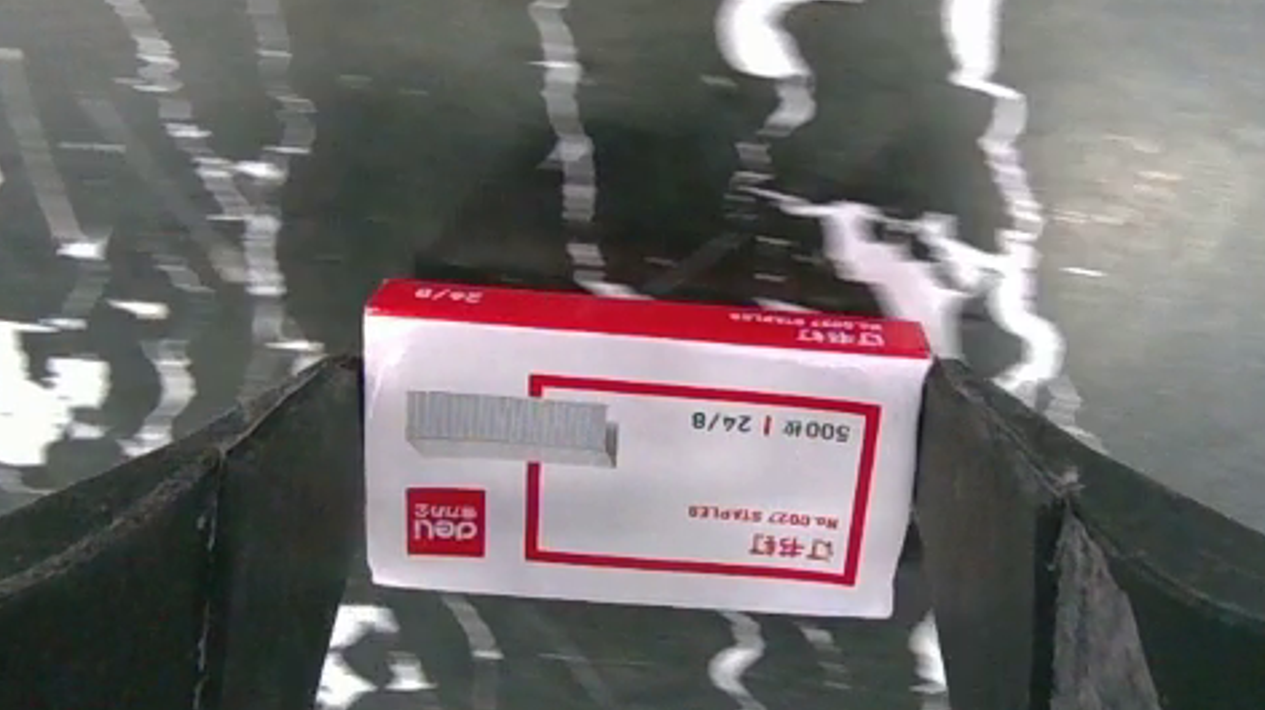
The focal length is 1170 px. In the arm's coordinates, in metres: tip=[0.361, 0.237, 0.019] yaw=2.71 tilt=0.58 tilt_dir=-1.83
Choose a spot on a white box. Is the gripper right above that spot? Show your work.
White box: pixel (625, 448)
Going straight down, the gripper lands at: (634, 384)
Offset right in the picture ≈ 0.000 m
Offset up in the picture ≈ -0.003 m
Picture right, in the arm's axes = (cos(yaw), sin(yaw)) = (cos(2.71), sin(2.71)) = (-0.908, 0.418)
Picture up, in the arm's axes = (-sin(yaw), cos(yaw)) = (-0.418, -0.908)
Move = offset right · picture right + offset up · picture up = 0.000 · (-0.908, 0.418) + (-0.003) · (-0.418, -0.908) = (0.001, 0.003) m
Goal = tip + move = (0.361, 0.237) + (0.001, 0.003) = (0.362, 0.240) m
Length of the move = √(0.001² + 0.003²) = 0.003 m
Lined up (within 0.02 m)? 0.003 < 0.02, so yes
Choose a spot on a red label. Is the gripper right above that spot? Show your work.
Red label: pixel (446, 510)
Going straight down, the gripper lands at: (634, 384)
Offset right in the picture ≈ -0.022 m
Offset up in the picture ≈ -0.012 m
Picture right, in the arm's axes = (cos(yaw), sin(yaw)) = (cos(2.71), sin(2.71)) = (-0.908, 0.418)
Picture up, in the arm's axes = (-sin(yaw), cos(yaw)) = (-0.418, -0.908)
Move = offset right · picture right + offset up · picture up = -0.022 · (-0.908, 0.418) + (-0.012) · (-0.418, -0.908) = (0.025, 0.002) m
Goal = tip + move = (0.361, 0.237) + (0.025, 0.002) = (0.386, 0.239) m
Length of the move = √(0.025² + 0.002²) = 0.025 m
Lined up (within 0.02 m)? 0.025 ≥ 0.02, so no
